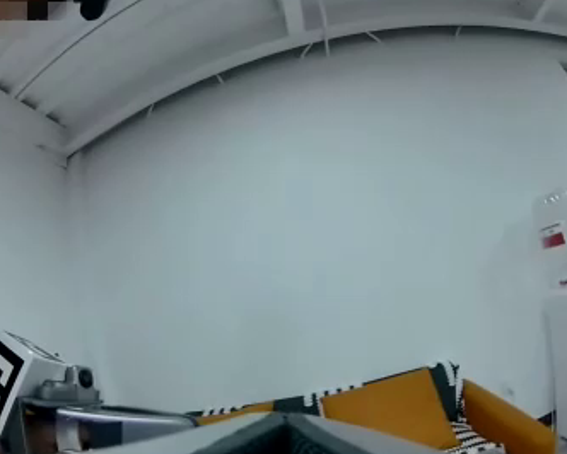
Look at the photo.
The surface at (296, 169) or the surface at (258, 306): which one is farther away from the camera?
(A) the surface at (296, 169)
(B) the surface at (258, 306)
(A) the surface at (296, 169)
The surface at (477, 292) or the surface at (315, 147): which one is farther away from the camera?
(A) the surface at (315, 147)
(B) the surface at (477, 292)
(A) the surface at (315, 147)
The surface at (87, 318) or the surface at (374, 299): which one is farther away from the camera?
(A) the surface at (87, 318)
(B) the surface at (374, 299)
(A) the surface at (87, 318)
